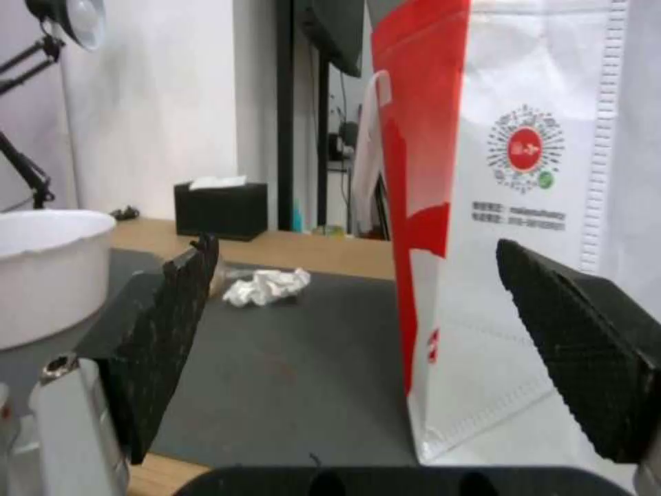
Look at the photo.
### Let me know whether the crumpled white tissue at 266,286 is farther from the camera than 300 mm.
yes

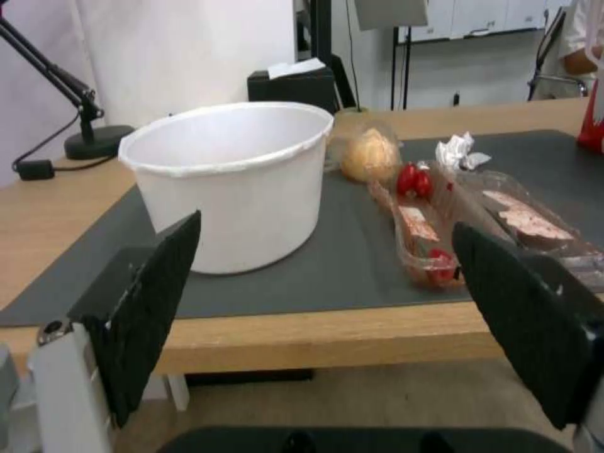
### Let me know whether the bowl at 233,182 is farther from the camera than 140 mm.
yes

